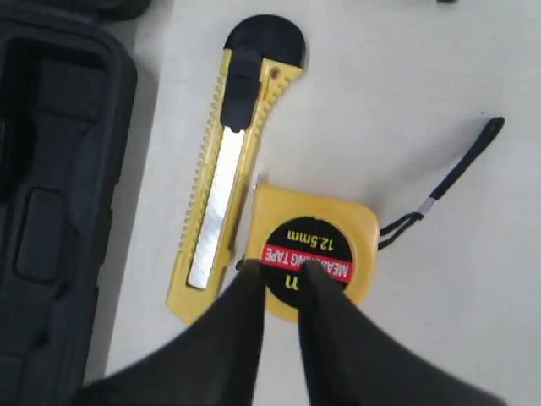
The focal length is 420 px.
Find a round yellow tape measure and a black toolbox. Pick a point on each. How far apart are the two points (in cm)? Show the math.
Round yellow tape measure: pixel (297, 227), depth ≈ 18.5 cm
Black toolbox: pixel (68, 78), depth ≈ 19.4 cm
Difference in the image plane ≈ 12.6 cm
Depth difference = 19.4 - 18.5 = 0.9 cm
Total distance = sqrt(difference in the image plane^2 + depth difference^2) = sqrt(12.6^2 + 0.9^2) = 12.6 cm
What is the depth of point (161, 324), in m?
0.21
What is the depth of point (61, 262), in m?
0.20
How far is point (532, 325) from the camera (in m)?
0.21
